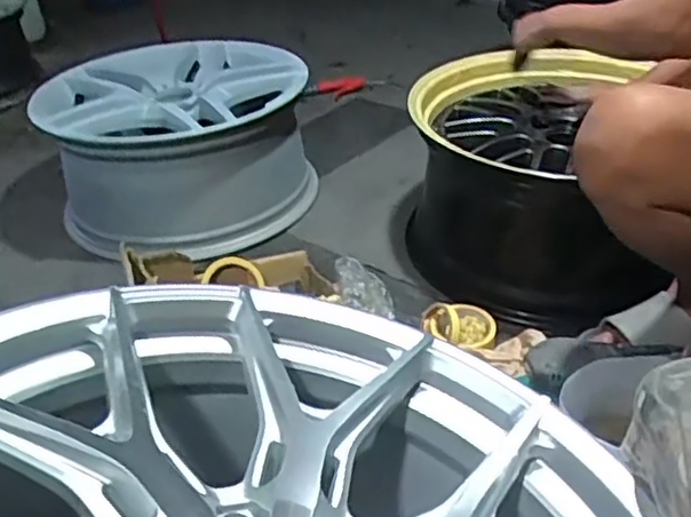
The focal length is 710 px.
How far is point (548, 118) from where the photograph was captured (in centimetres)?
124.5

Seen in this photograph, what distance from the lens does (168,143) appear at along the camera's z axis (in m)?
1.209

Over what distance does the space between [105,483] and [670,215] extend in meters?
0.604

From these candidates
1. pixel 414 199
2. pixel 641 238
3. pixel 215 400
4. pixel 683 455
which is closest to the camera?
pixel 683 455

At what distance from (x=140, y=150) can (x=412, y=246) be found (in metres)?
0.541

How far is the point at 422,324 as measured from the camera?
1.090m

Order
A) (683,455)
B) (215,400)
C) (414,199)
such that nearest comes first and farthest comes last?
(683,455) < (215,400) < (414,199)

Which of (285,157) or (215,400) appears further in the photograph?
(285,157)

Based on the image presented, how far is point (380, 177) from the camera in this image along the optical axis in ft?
5.098

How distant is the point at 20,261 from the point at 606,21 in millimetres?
1093

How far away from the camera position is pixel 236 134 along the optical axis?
1.264 metres

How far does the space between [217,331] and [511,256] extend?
0.765 m

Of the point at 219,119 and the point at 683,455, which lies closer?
the point at 683,455

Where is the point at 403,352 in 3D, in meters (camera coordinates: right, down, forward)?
(0.056, 0.091, 0.686)

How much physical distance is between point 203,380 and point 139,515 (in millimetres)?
200

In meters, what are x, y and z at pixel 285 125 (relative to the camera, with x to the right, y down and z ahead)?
(-0.115, -0.256, 1.370)

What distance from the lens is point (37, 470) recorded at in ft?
1.610

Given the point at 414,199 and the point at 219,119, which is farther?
the point at 414,199

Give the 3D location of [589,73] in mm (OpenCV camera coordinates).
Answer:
(457, -346, 1333)

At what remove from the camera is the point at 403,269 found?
1390 mm

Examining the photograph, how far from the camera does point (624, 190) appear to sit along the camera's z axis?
736 millimetres

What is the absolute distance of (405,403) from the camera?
691 millimetres
